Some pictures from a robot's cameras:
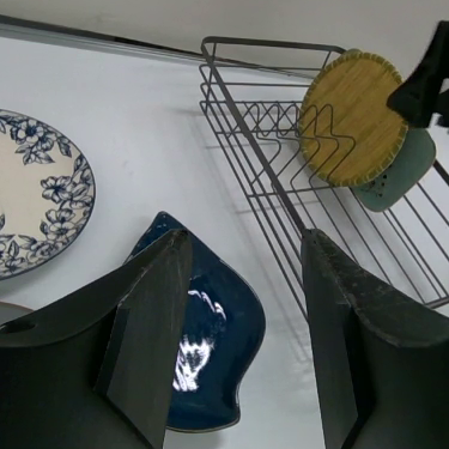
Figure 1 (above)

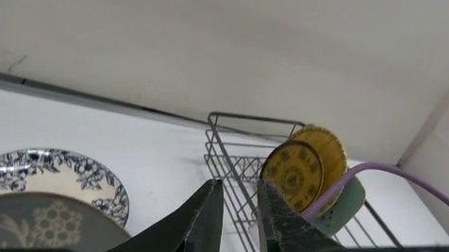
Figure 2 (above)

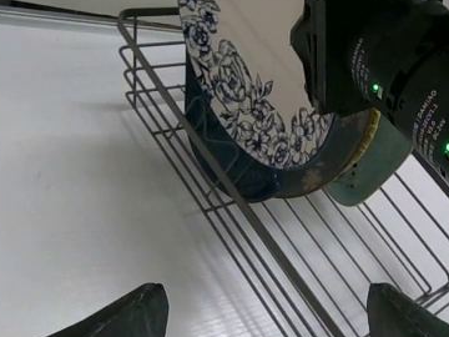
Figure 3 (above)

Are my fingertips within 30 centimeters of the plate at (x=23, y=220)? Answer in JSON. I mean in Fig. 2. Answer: {"result": true}
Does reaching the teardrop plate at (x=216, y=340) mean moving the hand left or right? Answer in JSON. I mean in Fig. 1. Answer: {"result": "left"}
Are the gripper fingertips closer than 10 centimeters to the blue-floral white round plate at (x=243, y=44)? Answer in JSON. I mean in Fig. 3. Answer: {"result": false}
